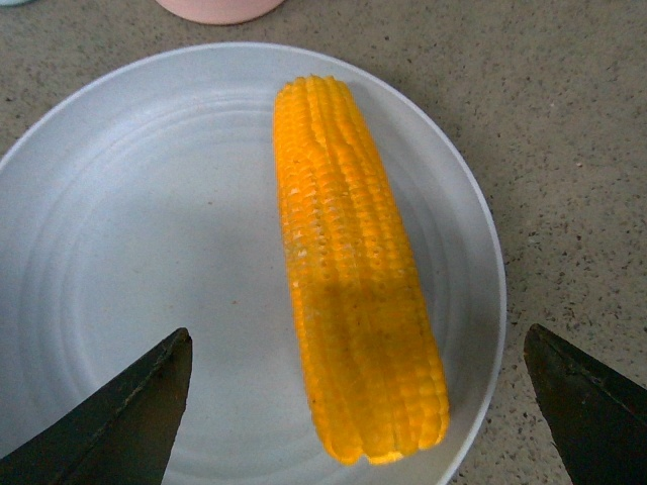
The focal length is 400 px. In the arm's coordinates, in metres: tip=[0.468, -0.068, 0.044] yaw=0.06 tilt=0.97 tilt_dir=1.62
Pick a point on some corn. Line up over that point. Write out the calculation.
Corn: at (376, 389)
Going straight down, the gripper lands at: (344, 360)
Gap right in the image ~ 0.010 m
Gap up in the image ~ -0.009 m
Image right, in the arm's axes = (cos(yaw), sin(yaw)) = (cos(0.06), sin(0.06)) = (0.998, 0.060)
Image up, in the arm's axes = (-sin(yaw), cos(yaw)) = (-0.060, 0.998)
Move = gap right * image right + gap up * image up = 0.010 * (0.998, 0.060) + (-0.009) * (-0.060, 0.998) = (0.011, -0.008) m
Target = tip + move = (0.468, -0.068) + (0.011, -0.008) = (0.479, -0.076) m
Distance to move = sqrt(0.011**2 + (-0.008)**2) = 0.014 m
Lined up already (within 0.02 m)? 0.014 < 0.02, so yes
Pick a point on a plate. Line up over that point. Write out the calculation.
Plate: at (140, 232)
Going straight down, the gripper lands at: (344, 360)
Gap right in the image ~ -0.092 m
Gap up in the image ~ 0.063 m
Image right, in the arm's axes = (cos(yaw), sin(yaw)) = (cos(0.06), sin(0.06)) = (0.998, 0.060)
Image up, in the arm's axes = (-sin(yaw), cos(yaw)) = (-0.060, 0.998)
Move = gap right * image right + gap up * image up = -0.092 * (0.998, 0.060) + 0.063 * (-0.060, 0.998) = (-0.096, 0.057) m
Target = tip + move = (0.468, -0.068) + (-0.096, 0.057) = (0.372, -0.011) m
Distance to move = sqrt((-0.096)**2 + 0.057**2) = 0.112 m
Lined up already (within 0.02 m)? 0.112 >= 0.02, so no
